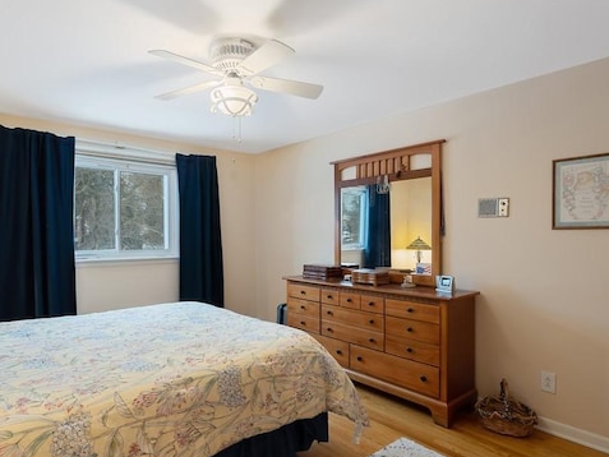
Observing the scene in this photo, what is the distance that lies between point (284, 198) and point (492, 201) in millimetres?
2225

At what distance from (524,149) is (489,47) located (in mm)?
817

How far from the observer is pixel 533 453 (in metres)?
2.30

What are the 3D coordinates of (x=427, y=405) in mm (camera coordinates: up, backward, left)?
(-1219, -2640, -828)

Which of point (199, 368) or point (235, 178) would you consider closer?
point (199, 368)

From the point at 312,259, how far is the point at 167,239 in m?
1.63

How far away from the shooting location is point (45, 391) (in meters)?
1.24

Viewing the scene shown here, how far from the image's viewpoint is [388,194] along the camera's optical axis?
11.0 feet

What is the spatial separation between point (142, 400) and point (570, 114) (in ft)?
9.43

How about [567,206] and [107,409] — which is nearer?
[107,409]

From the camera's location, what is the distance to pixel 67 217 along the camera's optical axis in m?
3.13

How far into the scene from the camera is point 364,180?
3.51m

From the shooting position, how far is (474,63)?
2346 millimetres

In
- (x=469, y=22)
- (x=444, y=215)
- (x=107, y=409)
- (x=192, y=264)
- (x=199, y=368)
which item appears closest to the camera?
(x=107, y=409)

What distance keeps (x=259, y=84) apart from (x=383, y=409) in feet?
7.93

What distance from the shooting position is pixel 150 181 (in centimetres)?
387

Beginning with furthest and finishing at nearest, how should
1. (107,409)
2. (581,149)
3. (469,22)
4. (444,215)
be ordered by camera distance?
(444,215), (581,149), (469,22), (107,409)

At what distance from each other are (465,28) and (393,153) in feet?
4.60

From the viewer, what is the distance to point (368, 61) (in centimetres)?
226

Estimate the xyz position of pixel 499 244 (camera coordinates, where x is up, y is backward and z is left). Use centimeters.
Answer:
(-11, -277, -137)

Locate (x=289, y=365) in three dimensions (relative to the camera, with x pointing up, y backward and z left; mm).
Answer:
(-672, -1797, 83)

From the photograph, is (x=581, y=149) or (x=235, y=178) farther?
(x=235, y=178)

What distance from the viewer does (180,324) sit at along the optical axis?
2.20 metres
